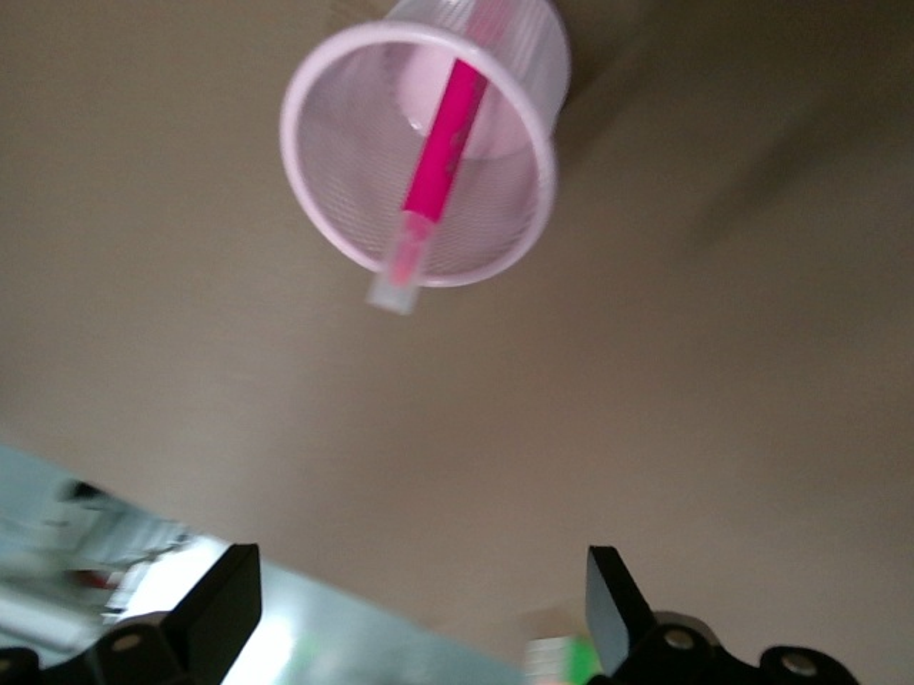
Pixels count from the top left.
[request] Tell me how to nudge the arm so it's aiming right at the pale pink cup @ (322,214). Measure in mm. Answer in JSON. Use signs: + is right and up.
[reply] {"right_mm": -36, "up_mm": 104}
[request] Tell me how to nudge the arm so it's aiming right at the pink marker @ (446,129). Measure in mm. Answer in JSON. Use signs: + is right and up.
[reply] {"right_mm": 5, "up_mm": 134}
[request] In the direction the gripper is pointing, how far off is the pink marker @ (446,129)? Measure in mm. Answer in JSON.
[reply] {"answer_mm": 36}
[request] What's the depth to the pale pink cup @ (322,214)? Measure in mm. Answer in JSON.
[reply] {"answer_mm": 182}
